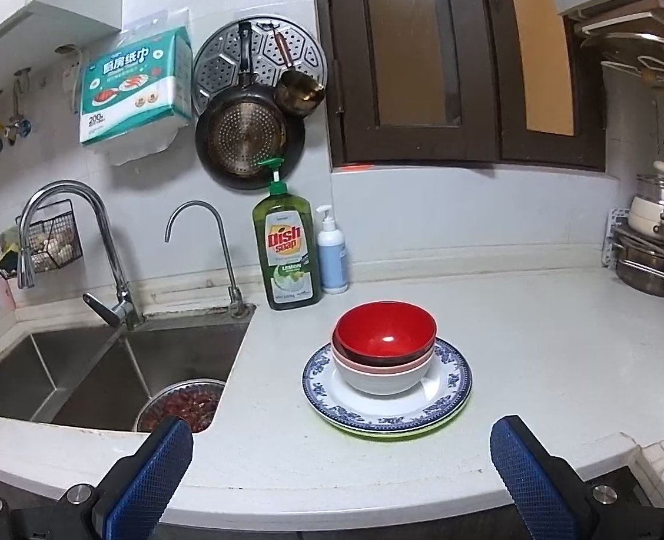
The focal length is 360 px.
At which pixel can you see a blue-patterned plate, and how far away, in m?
(448, 380), 0.414 m

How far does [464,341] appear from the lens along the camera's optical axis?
20.73 inches

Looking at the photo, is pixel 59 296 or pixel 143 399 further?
pixel 59 296

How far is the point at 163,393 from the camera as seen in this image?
0.684 meters

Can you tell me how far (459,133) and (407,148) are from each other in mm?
116

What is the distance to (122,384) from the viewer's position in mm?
660

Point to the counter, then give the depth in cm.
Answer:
(551, 351), 46.9 cm

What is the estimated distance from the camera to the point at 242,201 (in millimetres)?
734

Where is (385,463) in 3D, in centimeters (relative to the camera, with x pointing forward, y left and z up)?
(32.7, -5.4, -19.6)

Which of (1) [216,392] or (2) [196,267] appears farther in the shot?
(2) [196,267]

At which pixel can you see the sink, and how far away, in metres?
[121, 368], 0.673 metres

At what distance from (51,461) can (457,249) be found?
0.853m

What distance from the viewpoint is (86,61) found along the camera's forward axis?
22.18 inches

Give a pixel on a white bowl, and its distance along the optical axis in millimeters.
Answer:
[381, 380], 373 millimeters

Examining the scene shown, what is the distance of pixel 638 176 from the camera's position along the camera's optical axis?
0.616 metres

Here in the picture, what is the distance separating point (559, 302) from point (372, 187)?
44.4cm

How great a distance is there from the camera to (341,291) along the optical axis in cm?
74.1

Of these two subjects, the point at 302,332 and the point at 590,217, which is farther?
the point at 590,217

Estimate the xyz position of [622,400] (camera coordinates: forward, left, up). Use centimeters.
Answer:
(34.0, -38.6, -15.8)

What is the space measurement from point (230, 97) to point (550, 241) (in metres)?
0.779

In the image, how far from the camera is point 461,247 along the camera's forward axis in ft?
2.538
